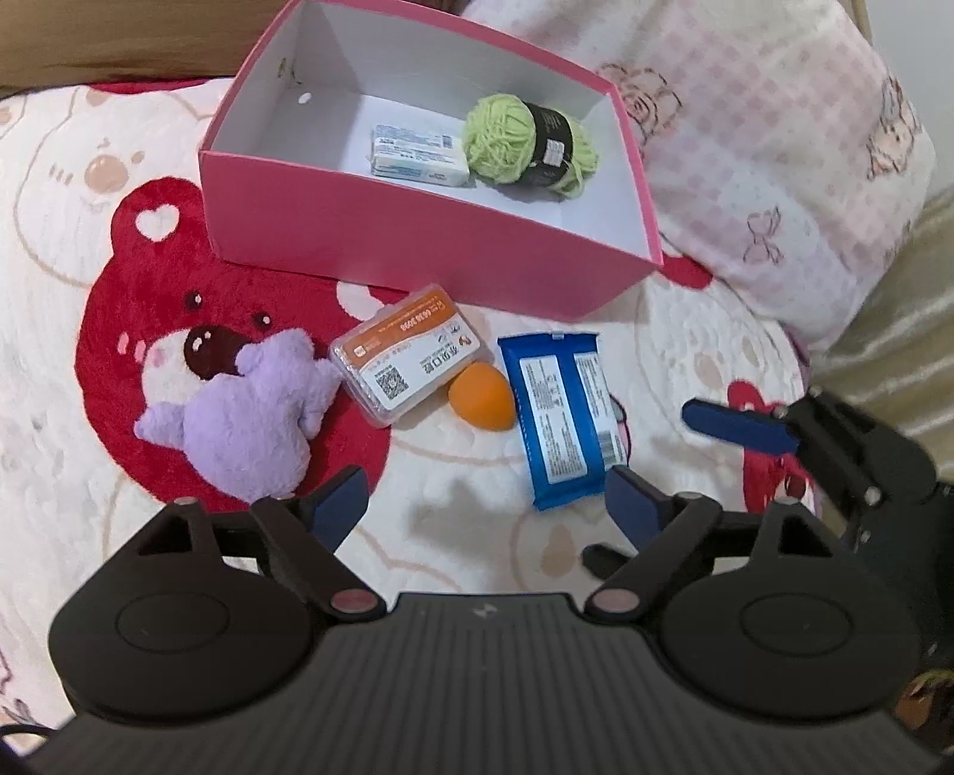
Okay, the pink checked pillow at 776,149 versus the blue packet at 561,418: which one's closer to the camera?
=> the blue packet
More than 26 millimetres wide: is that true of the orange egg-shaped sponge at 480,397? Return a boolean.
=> true
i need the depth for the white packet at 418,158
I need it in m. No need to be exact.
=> 0.32 metres
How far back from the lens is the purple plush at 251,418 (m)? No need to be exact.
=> 0.20 metres
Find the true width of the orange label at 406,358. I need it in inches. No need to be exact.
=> 2 inches
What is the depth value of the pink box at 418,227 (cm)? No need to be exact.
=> 23 centimetres
